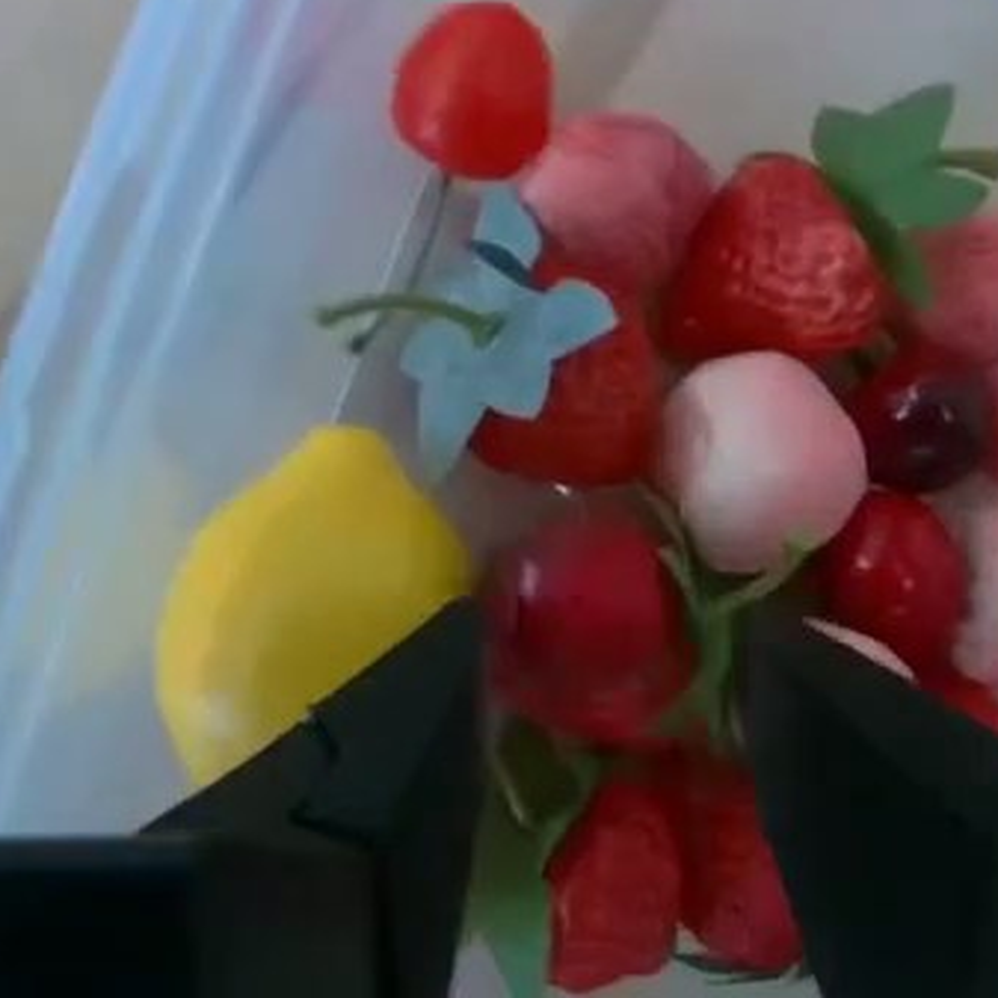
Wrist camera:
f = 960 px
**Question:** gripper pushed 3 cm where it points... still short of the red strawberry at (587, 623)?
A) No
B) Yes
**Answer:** A)

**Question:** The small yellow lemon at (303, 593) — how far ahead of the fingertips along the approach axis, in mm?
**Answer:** 8 mm

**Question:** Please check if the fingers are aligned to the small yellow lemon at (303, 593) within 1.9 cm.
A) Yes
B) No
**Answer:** B)

